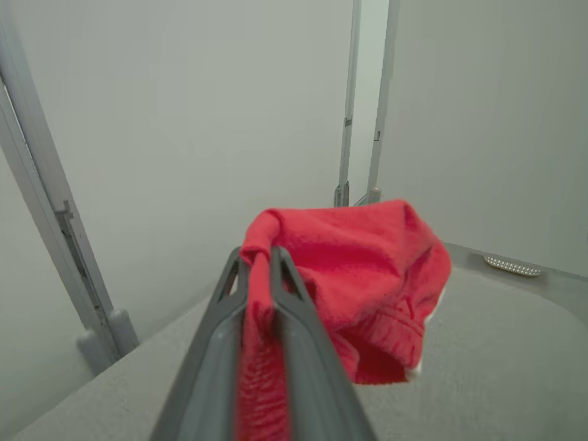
Need to know if the spot at pixel (x=587, y=127) is further from the camera than the spot at pixel (x=76, y=46). Return a boolean. -> true
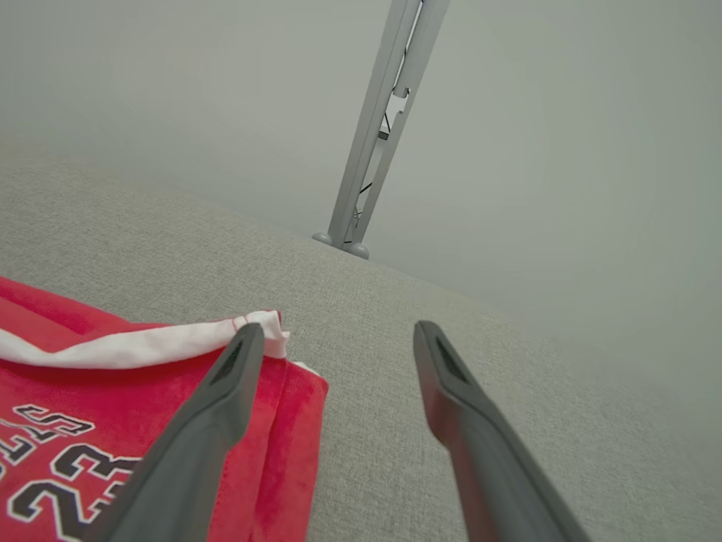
Need to know if the spot at pixel (x=321, y=37) is further from the camera than the spot at pixel (x=397, y=181). Return a boolean. -> false
